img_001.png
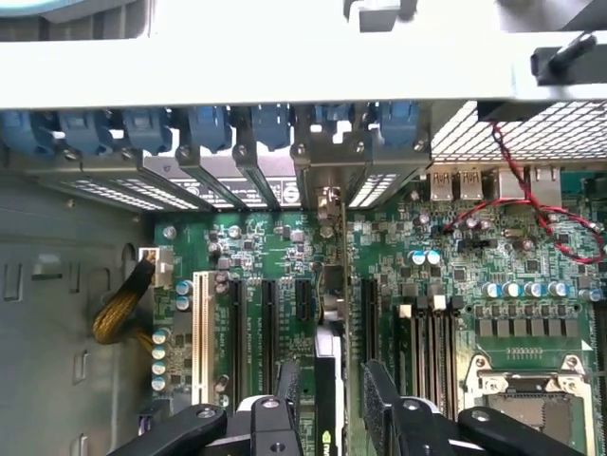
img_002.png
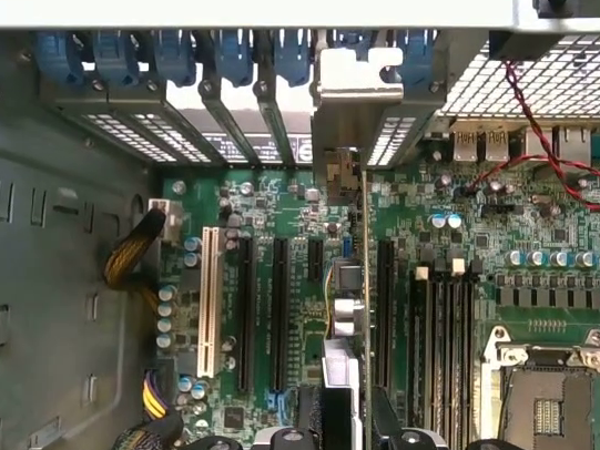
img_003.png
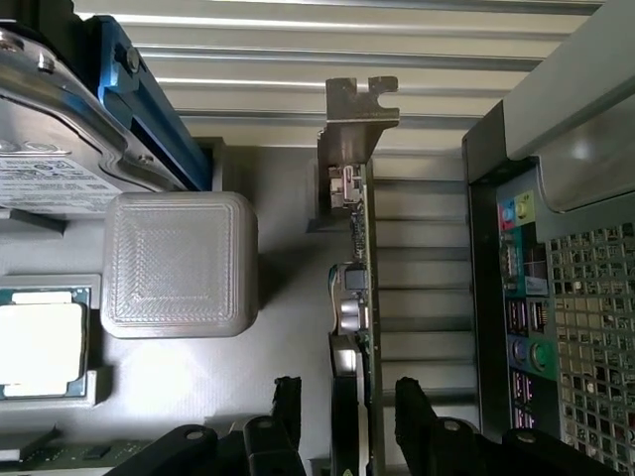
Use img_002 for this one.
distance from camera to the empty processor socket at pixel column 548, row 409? 24.5 centimeters
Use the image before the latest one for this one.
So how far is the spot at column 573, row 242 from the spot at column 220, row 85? 22.1 centimeters
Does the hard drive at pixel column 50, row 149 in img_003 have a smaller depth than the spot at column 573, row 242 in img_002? Yes
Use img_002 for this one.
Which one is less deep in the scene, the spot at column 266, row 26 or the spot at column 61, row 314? The spot at column 266, row 26
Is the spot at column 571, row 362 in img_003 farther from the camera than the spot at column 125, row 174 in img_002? No
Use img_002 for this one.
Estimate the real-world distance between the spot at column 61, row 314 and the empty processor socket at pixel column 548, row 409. 26.1 centimeters
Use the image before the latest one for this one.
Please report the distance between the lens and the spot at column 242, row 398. 25.6 centimeters
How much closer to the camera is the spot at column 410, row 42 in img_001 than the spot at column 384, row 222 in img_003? 13.9 centimeters
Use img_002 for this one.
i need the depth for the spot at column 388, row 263 25.2 centimeters
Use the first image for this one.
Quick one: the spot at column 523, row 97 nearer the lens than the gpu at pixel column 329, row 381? Yes
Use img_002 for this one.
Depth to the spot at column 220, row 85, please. 16.1 centimeters
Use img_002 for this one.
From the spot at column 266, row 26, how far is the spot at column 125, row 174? 15.1 centimeters
